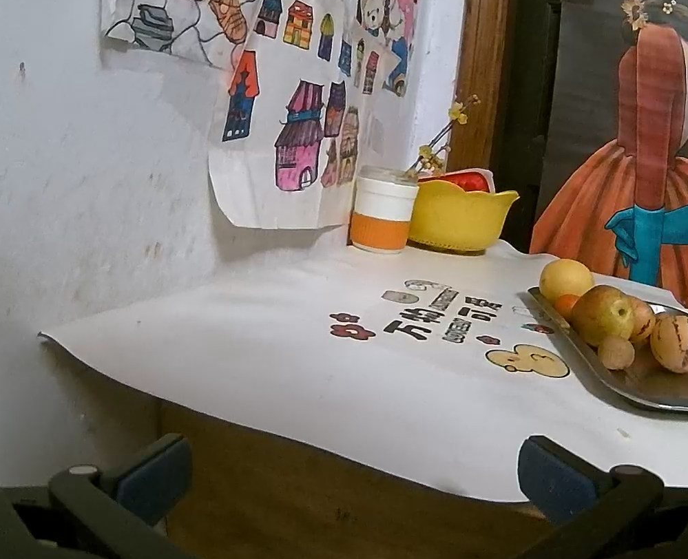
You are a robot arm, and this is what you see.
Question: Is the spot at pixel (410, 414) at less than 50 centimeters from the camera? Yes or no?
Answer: yes

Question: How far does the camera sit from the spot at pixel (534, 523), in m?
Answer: The camera is 0.177 meters from the spot at pixel (534, 523).

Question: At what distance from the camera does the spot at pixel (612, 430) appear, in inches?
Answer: It's 9.6 inches away.

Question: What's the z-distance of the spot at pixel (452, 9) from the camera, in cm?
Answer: Looks like 85.5 centimeters.

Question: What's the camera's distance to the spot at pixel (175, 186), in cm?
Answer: Looks like 36.3 centimeters.

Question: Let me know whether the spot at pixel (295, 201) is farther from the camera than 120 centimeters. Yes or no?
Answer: no

